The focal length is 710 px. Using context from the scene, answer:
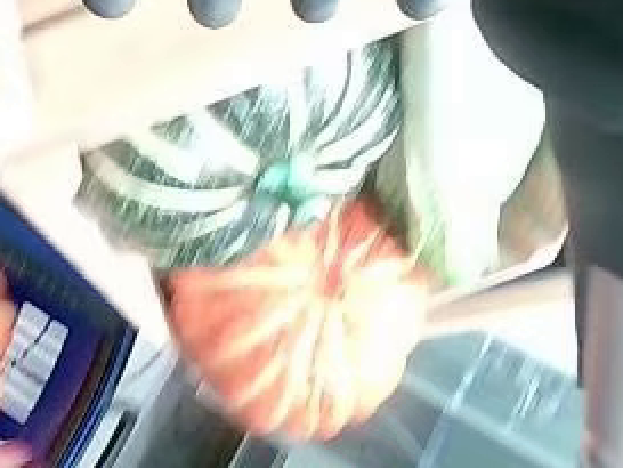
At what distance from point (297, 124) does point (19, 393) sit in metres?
0.50

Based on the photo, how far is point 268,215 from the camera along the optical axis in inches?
18.76

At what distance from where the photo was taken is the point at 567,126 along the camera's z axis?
8.1cm

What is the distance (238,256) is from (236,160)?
100mm

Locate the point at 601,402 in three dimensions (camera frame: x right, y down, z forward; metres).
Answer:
(0.042, 0.024, 0.110)

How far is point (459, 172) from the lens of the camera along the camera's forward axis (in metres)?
0.53

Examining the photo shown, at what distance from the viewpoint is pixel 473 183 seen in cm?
54.5

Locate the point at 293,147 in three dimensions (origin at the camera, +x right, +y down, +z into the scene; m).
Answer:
(-0.012, -0.053, 0.435)

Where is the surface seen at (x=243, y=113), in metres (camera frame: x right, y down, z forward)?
(-0.039, -0.069, 0.402)

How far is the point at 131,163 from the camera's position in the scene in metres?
0.42

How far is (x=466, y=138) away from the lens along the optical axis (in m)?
0.51

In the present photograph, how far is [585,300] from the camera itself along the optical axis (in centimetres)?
10.0

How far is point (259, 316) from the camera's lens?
599 millimetres

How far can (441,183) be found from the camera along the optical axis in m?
0.55
